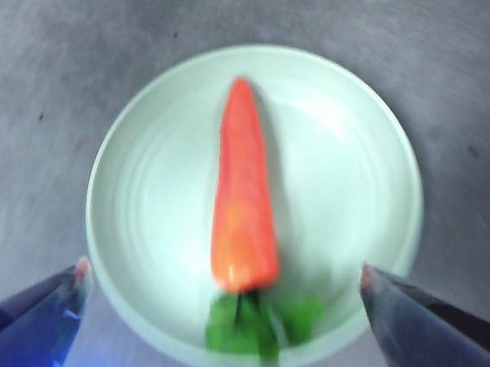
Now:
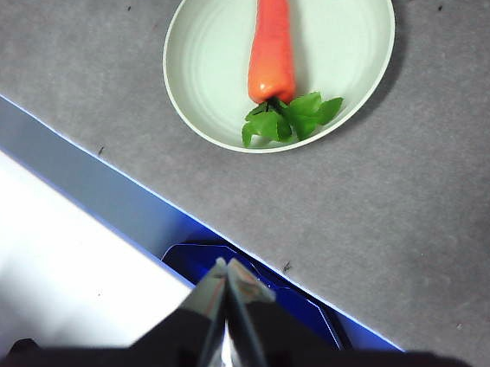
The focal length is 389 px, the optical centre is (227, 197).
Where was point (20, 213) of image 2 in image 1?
out of view
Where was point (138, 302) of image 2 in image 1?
out of view
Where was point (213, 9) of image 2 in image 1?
[157, 131]
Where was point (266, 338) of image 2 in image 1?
on the gripper
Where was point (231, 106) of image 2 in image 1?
[187, 274]
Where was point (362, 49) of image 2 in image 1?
[368, 206]
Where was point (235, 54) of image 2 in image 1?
[191, 197]
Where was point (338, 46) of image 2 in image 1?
[334, 197]
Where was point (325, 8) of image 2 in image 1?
[312, 140]
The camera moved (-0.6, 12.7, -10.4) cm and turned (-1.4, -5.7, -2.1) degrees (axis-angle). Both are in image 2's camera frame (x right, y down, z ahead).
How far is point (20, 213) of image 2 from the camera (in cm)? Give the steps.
Same point in image 1: out of view, so can't triangulate
Estimated depth ≈ 42.6 cm
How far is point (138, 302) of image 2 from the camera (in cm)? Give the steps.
Same point in image 1: out of view, so can't triangulate
Estimated depth ≈ 36.5 cm
